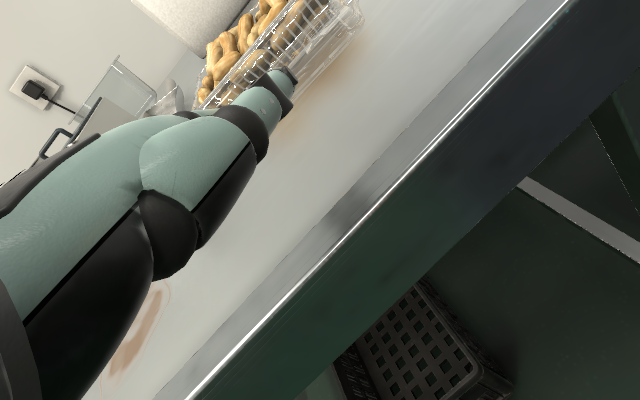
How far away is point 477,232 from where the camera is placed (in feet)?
3.516

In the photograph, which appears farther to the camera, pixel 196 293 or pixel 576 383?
pixel 576 383

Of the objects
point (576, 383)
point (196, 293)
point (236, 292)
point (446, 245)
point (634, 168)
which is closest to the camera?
point (446, 245)

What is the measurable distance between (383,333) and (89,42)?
1.102 meters

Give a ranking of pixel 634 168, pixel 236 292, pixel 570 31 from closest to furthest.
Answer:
pixel 570 31 → pixel 236 292 → pixel 634 168

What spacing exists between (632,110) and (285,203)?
0.898 feet

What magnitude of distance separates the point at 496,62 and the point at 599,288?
86.1 centimetres

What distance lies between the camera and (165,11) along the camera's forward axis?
2.195 ft

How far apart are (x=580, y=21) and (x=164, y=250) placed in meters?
0.159

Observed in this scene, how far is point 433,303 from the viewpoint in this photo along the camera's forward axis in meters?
0.875

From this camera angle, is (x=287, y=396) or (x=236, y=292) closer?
(x=287, y=396)

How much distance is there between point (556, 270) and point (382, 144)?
0.869 m

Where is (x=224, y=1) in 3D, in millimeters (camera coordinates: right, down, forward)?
(-169, -351, 690)

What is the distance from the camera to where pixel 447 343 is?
37.97 inches

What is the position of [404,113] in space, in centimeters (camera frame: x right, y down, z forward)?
(4.2, -4.3, 19.3)

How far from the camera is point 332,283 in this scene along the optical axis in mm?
168

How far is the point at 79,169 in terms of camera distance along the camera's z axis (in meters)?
0.070

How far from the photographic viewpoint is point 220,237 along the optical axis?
0.271 meters

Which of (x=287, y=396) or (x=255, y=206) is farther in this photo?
(x=255, y=206)

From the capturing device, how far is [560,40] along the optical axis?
0.469 feet

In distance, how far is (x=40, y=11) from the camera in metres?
0.943

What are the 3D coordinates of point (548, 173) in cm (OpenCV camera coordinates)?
(59.3, -6.9, 101.4)

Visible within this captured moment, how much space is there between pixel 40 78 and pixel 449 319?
3.834ft
